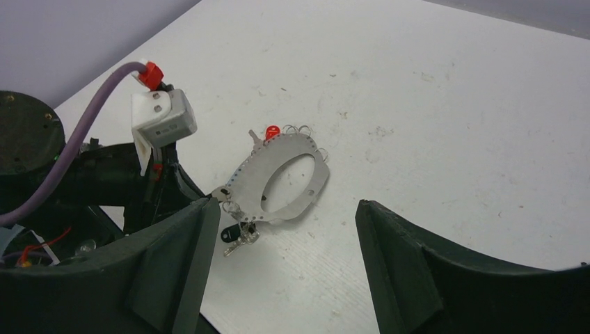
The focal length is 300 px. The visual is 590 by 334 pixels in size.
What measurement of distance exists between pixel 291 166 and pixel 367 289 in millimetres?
197

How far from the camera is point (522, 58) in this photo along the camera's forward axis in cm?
50.0

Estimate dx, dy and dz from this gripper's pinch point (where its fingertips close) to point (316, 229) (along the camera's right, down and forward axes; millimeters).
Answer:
(34, 65, 246)

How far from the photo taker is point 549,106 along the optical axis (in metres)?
0.443

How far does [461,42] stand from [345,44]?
20.9 centimetres

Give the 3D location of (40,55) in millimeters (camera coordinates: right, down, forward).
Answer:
(-485, -213, 572)

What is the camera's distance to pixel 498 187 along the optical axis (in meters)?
0.389

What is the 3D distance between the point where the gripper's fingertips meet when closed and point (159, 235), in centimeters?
6.8

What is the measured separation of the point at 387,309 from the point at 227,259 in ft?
1.047

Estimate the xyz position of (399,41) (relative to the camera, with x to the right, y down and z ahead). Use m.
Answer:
(0.201, -0.237, 0.569)

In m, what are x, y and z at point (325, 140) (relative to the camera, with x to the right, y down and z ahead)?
(0.051, -0.041, 0.470)

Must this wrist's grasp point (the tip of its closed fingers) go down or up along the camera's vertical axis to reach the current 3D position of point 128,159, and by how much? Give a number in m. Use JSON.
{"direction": "up", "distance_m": 0.025}

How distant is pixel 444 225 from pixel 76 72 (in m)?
0.749

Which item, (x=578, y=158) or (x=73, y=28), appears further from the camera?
(x=73, y=28)

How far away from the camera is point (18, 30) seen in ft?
1.741

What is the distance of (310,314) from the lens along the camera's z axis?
34.2 centimetres

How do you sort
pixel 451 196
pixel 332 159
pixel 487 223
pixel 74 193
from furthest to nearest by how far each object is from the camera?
pixel 332 159
pixel 451 196
pixel 487 223
pixel 74 193

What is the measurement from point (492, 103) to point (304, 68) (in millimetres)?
317

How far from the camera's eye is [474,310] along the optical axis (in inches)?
2.23

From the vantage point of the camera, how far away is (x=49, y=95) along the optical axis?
0.613 meters

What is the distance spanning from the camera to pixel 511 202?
37.6cm

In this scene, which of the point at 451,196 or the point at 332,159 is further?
the point at 332,159

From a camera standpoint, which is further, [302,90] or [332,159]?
[302,90]

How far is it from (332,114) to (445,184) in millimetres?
200

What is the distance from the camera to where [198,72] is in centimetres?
60.7

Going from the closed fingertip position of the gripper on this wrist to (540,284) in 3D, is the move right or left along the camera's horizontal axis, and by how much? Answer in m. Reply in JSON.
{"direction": "right", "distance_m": 0.040}

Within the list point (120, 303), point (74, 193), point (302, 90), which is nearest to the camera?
point (120, 303)
